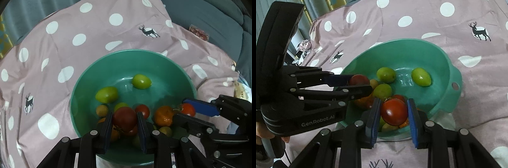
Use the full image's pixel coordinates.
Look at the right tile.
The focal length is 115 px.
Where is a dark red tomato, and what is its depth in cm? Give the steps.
Location: (359, 80)
Edge pixels: (349, 80), (369, 79)
Apparent span = sqrt((369 - 349)^2 + (80 - 79)^2) = 20 px
True span: about 3.0 cm
Depth = focal length * true span / apparent span = 115 * 3.0 / 20 = 17.2 cm
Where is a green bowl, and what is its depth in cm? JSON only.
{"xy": [451, 70], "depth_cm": 14.0}
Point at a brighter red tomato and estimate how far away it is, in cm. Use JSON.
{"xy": [395, 111], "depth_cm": 10.5}
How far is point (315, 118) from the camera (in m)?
0.069
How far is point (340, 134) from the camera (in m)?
0.068
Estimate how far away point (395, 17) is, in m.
0.513
